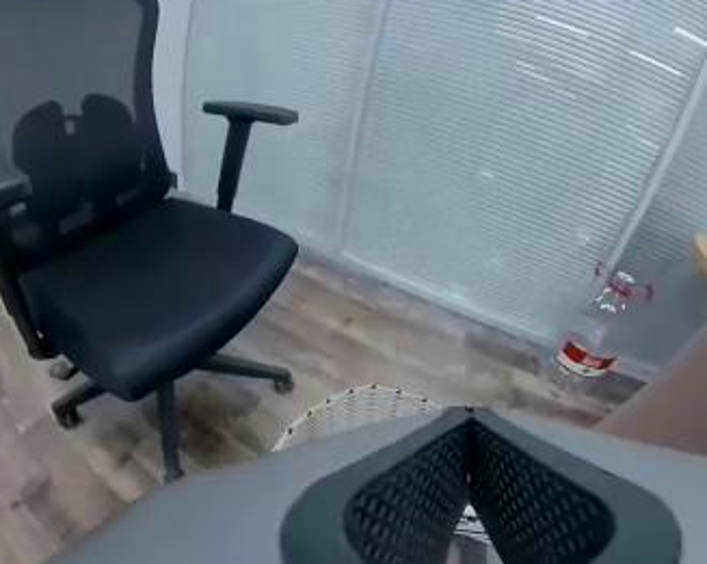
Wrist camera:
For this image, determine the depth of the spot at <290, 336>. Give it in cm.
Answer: 113.0
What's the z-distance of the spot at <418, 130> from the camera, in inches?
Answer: 38.7
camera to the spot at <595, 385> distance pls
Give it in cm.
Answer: 96.8
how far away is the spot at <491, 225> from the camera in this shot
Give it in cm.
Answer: 99.8
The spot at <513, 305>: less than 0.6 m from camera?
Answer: No
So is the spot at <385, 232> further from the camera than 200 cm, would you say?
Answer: No
